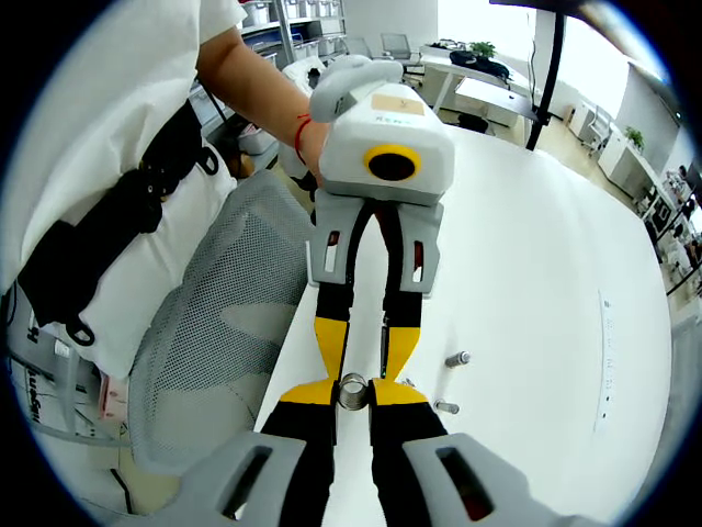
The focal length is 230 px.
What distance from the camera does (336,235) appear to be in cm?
15.0

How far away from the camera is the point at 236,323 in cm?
28.0

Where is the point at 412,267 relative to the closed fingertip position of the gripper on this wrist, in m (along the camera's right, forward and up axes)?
(0.033, 0.019, 0.065)

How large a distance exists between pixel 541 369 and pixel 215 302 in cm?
47.0

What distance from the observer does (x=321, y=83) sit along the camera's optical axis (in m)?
0.091

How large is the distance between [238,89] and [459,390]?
453 mm

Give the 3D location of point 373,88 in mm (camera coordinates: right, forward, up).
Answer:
(10, 95, 98)

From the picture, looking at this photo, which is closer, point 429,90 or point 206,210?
point 206,210

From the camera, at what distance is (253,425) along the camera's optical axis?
26.2 centimetres

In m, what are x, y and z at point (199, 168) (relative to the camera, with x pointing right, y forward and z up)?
(-0.160, 0.182, 0.107)

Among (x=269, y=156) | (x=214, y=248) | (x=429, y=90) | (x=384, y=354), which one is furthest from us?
(x=429, y=90)

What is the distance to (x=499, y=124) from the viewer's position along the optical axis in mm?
1913

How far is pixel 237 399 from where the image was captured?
257 millimetres

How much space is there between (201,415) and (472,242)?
1.572 ft

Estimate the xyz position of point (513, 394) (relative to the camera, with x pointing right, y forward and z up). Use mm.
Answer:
(221, 232, -169)

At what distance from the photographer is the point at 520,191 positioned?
0.404 meters

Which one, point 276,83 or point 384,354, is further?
point 276,83

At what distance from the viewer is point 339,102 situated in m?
0.099

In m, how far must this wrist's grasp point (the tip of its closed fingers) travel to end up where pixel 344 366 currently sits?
0.168

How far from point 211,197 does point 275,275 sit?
0.491 feet

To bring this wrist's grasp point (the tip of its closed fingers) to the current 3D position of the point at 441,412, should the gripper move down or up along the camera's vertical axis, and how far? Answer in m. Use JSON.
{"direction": "down", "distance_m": 0.114}

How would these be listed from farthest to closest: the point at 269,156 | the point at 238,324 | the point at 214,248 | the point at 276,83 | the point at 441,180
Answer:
the point at 269,156, the point at 238,324, the point at 214,248, the point at 276,83, the point at 441,180

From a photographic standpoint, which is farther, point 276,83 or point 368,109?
point 276,83

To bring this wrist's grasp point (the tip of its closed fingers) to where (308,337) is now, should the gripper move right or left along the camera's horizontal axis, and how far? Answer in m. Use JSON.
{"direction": "left", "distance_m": 0.067}

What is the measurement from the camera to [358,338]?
29.8cm

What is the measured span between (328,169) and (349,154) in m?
0.019

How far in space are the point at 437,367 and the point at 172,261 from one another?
32.2cm
